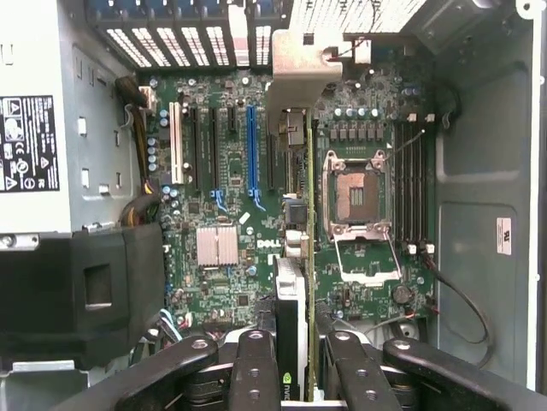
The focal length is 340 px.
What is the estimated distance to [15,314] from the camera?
8.99 inches

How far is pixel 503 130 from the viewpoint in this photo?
27.8 centimetres

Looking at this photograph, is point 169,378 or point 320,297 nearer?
point 169,378

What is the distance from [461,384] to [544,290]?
0.217 metres

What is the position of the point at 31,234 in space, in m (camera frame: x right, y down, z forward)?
(-0.165, 0.017, 0.228)

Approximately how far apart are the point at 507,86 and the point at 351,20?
14.5 centimetres

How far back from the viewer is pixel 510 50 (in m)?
0.263

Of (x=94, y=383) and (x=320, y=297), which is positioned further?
(x=320, y=297)

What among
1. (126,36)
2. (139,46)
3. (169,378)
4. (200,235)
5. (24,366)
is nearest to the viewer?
(169,378)

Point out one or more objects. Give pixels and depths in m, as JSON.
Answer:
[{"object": "open CPU socket", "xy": [356, 193], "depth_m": 0.379}, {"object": "gpu", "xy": [292, 308], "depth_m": 0.126}]

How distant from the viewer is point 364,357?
9.2 cm

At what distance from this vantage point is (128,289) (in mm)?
264

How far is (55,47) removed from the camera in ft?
0.733

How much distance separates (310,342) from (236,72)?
32.0 centimetres

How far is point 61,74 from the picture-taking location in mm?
225

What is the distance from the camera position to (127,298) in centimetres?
26.3

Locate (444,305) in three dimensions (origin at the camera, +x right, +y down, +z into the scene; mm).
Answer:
(192, 106, 372)

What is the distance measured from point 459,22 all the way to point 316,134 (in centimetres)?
16.2
